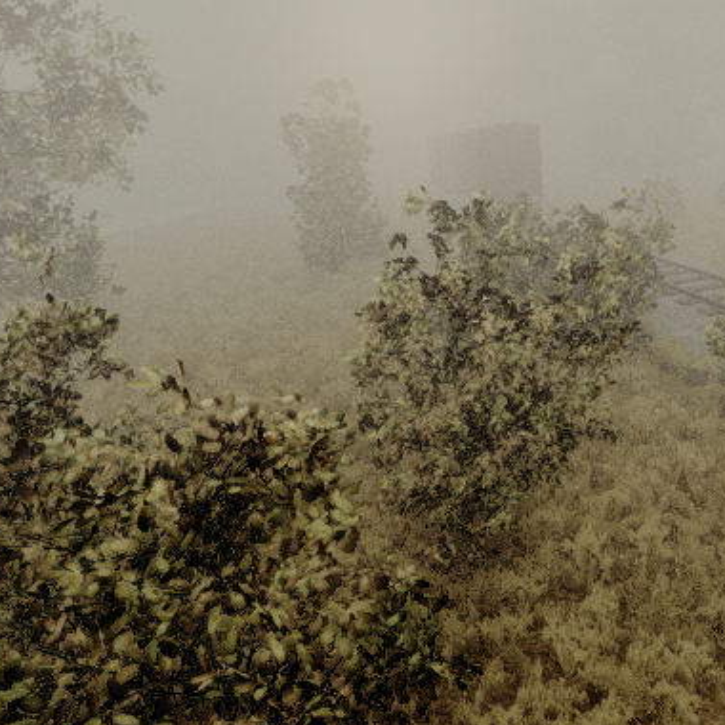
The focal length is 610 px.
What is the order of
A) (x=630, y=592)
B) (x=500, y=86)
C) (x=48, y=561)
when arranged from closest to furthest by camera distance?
(x=48, y=561) → (x=630, y=592) → (x=500, y=86)

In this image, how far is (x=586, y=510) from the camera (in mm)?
8018

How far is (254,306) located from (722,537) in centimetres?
1693

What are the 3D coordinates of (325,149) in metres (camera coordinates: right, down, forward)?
(-1.34, -8.53, 24.47)

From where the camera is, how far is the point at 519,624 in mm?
5963

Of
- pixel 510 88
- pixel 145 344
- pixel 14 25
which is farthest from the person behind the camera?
pixel 510 88

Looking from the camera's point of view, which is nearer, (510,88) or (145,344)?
(145,344)

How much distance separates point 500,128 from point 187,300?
59.2 ft

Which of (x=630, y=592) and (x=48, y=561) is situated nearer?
(x=48, y=561)

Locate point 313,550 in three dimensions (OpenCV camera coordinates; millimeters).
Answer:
(-298, 1278, 4370)

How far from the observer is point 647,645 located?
554cm

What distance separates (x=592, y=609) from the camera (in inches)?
248

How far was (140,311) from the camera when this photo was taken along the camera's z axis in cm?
2284

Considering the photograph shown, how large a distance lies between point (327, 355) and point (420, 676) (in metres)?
11.1

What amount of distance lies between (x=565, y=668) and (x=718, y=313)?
10.6 m

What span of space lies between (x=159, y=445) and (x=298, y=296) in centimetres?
1801

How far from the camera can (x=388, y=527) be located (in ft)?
27.8

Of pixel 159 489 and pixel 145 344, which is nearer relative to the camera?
pixel 159 489

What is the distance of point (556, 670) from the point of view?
20.0 ft

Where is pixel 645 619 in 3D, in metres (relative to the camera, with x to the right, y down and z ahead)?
(2.92, 2.62, 6.00)

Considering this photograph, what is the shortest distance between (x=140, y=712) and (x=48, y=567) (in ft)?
5.89

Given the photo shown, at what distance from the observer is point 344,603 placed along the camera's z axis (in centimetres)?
412
